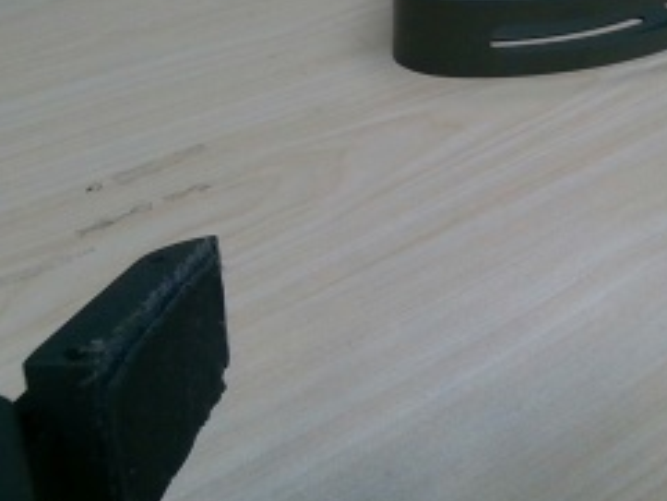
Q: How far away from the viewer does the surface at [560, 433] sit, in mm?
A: Approx. 166 mm
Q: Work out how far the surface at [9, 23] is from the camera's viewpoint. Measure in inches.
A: Approx. 14.9 in
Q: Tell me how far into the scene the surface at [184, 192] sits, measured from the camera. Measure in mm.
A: Approx. 256 mm
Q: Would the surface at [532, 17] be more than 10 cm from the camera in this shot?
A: Yes
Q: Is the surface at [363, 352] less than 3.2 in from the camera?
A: No
